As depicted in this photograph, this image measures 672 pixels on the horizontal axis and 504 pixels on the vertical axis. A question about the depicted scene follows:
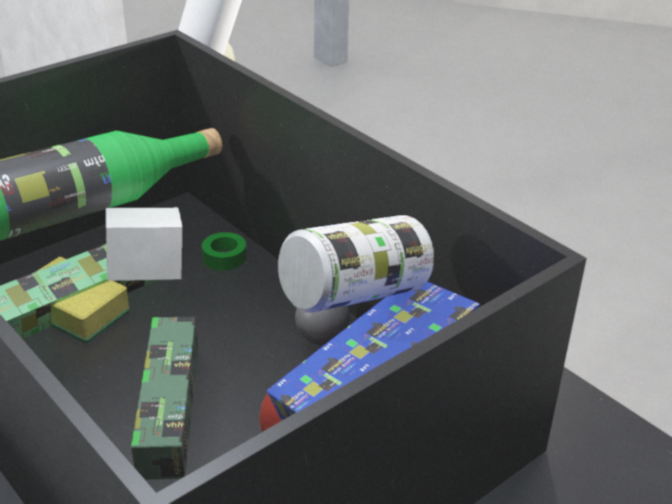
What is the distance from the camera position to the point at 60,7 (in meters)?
2.216

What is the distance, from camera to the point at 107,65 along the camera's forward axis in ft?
3.499

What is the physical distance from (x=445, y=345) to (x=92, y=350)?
1.482ft

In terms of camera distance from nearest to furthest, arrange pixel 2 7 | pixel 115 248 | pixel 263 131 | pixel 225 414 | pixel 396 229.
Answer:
pixel 396 229 → pixel 225 414 → pixel 115 248 → pixel 263 131 → pixel 2 7

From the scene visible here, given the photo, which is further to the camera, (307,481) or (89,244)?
(89,244)

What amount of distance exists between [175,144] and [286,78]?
6.913ft

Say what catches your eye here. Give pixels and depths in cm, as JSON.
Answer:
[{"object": "can", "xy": [354, 262], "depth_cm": 73.6}, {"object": "box", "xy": [165, 400], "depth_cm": 85.6}]

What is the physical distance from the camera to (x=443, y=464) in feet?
2.457

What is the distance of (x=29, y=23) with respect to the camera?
7.865 feet

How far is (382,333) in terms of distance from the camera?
786 millimetres

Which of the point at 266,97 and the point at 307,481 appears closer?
the point at 307,481

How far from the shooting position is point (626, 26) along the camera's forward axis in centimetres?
352.0

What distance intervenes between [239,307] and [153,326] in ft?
0.406

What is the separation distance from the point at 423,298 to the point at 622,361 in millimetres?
1300

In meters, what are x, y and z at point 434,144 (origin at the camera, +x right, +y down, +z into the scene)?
(0.287, -0.311, 2.740)

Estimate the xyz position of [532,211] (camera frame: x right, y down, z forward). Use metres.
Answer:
(0.511, -0.106, 2.455)

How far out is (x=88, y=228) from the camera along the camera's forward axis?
1153 millimetres

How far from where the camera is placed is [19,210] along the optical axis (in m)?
0.909
